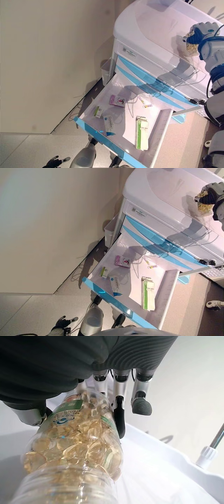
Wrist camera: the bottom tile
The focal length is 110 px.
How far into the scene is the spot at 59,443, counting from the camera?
2.4in
